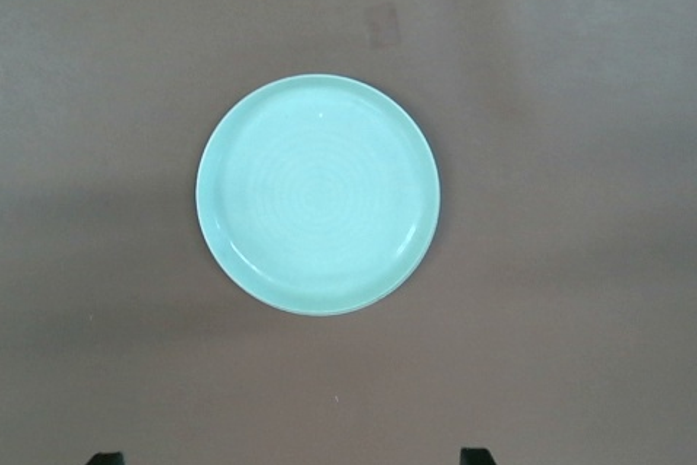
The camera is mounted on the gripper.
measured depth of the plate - 17.4 inches
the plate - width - 7.4 inches
